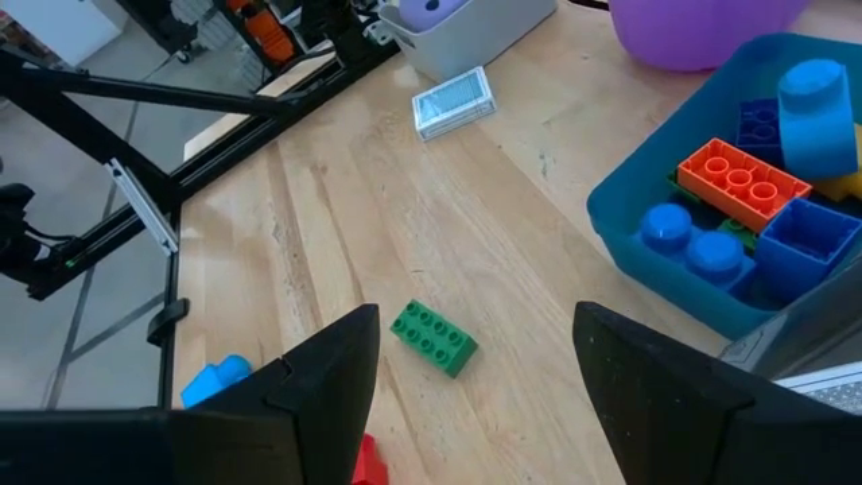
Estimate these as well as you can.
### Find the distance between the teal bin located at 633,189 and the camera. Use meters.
about 0.297 meters

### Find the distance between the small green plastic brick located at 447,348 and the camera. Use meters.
about 0.317 meters

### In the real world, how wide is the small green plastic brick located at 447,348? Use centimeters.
about 3.1 centimeters

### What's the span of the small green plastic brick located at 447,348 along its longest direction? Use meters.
about 0.065 meters

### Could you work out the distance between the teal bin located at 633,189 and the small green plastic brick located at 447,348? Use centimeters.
about 17.1 centimeters

